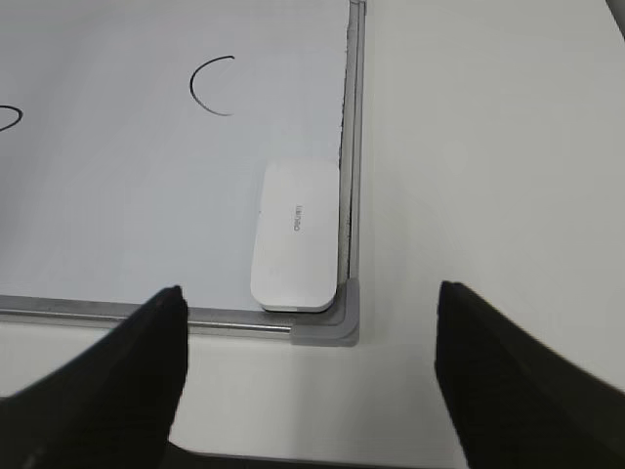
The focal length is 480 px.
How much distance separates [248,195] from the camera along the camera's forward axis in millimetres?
410

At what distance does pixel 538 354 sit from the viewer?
3.39 inches

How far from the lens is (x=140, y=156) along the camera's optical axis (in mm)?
440

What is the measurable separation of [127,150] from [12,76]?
0.605 ft

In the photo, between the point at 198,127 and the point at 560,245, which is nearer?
the point at 560,245

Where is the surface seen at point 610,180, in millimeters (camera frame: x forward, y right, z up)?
(412, 252, 31)

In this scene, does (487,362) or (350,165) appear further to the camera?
(350,165)

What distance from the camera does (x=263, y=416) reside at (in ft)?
1.04

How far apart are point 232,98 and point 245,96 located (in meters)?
0.01

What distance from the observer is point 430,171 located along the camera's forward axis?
1.397 feet

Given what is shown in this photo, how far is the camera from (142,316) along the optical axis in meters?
0.10

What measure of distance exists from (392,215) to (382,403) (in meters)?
0.15

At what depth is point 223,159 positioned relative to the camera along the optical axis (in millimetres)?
435

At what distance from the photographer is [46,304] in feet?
1.18

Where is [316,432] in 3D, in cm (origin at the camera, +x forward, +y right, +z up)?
(31.2, 0.1, -14.0)

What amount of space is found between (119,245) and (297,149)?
0.566 ft

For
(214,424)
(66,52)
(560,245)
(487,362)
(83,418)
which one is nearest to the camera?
(83,418)

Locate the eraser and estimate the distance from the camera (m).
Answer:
[295,235], 0.355 m
